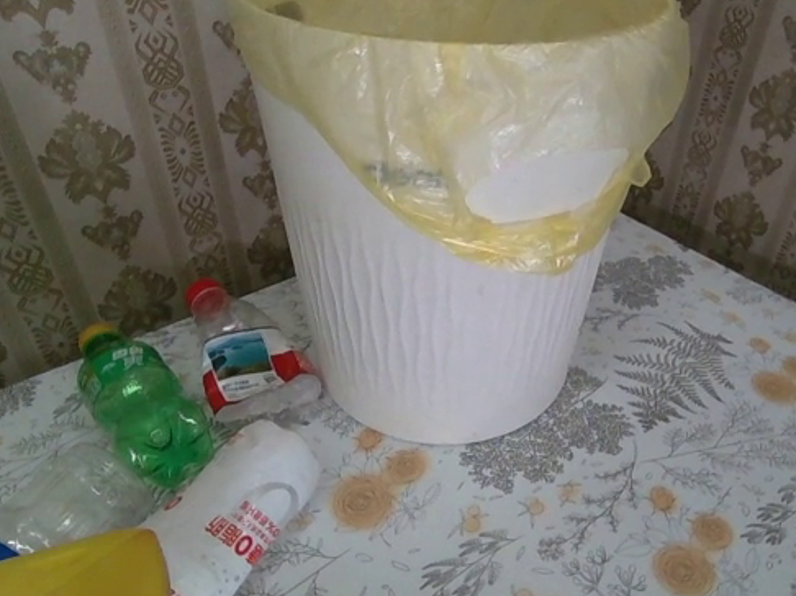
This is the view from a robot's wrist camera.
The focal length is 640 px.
**Under 0.25 metres from my fingertips to the red-capped bottle at column 249, row 367?
A. No
B. Yes**
A

**Align with the bin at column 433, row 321: left or right?
A. left
B. right**
A

**Camera-to-white-labelled bottle at column 233, row 526 range?
A. 0.271 metres
B. 0.533 metres
C. 0.380 metres**
C

**The white-labelled bottle at column 233, row 526 sits on which side of the fingers, left or right?
A. right
B. left**
B

**To get my fingers lined up with the green bottle at column 146, row 419, which way and how far do I move sideways?
A. left: 0.219 metres
B. right: 0.219 metres**
A

**vertical distance from gripper axis to the yellow bag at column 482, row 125 (gripper frame)?
A. down: 0.026 metres
B. up: 0.026 metres**
B

